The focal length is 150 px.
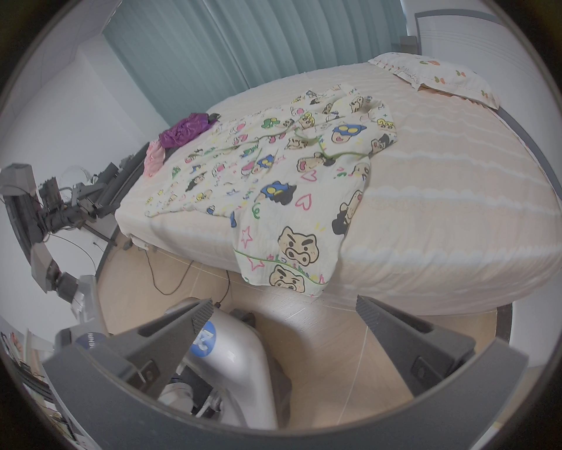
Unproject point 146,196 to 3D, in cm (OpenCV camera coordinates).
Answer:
(-53.5, -11.6, 47.5)

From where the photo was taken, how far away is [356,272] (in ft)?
0.520

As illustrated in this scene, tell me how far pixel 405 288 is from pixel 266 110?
58.1 centimetres

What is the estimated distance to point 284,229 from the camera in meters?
0.172

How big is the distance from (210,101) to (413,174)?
2.278m

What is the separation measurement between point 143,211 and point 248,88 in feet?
5.689

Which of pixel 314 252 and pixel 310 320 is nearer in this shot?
pixel 314 252

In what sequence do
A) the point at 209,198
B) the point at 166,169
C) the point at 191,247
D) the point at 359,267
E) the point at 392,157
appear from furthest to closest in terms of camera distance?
the point at 166,169
the point at 191,247
the point at 209,198
the point at 392,157
the point at 359,267

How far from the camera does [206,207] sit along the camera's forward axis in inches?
9.55

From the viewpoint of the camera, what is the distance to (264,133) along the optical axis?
330mm

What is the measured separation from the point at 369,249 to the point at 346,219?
0.130 ft

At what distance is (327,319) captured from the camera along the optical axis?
0.448m

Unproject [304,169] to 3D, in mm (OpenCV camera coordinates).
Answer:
(34, -78, 203)

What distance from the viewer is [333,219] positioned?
0.155 m

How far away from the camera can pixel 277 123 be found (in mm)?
339

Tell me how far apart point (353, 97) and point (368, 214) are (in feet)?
1.017

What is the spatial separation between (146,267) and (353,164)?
1.417m

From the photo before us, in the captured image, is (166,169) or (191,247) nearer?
(191,247)

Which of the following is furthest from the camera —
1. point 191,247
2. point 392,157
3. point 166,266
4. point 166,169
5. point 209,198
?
point 166,266

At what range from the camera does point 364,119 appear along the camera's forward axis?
21.8 cm

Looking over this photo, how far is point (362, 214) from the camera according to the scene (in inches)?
6.09

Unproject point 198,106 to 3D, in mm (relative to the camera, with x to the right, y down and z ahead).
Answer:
(-1106, -1605, 1555)
